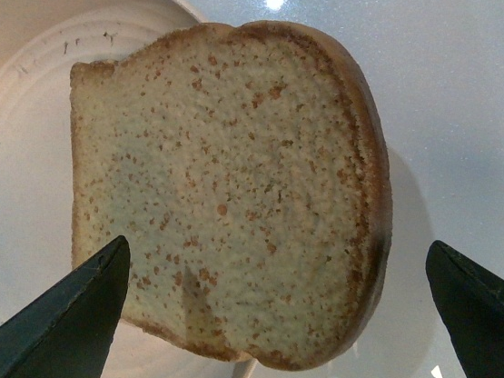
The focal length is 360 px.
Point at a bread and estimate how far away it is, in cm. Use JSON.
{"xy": [230, 193], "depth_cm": 11.3}
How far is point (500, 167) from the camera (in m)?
0.136
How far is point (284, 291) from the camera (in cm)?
10.1
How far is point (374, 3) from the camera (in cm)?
15.3
